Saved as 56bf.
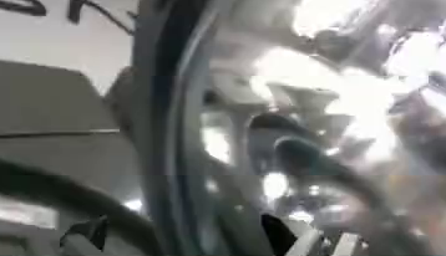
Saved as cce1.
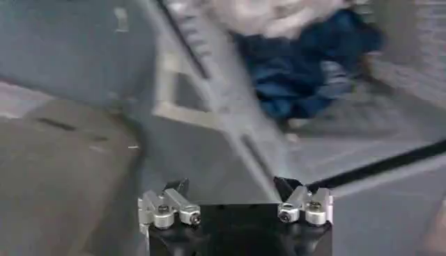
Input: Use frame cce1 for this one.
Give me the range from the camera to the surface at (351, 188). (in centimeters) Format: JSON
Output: {"value_cm": 40.8}
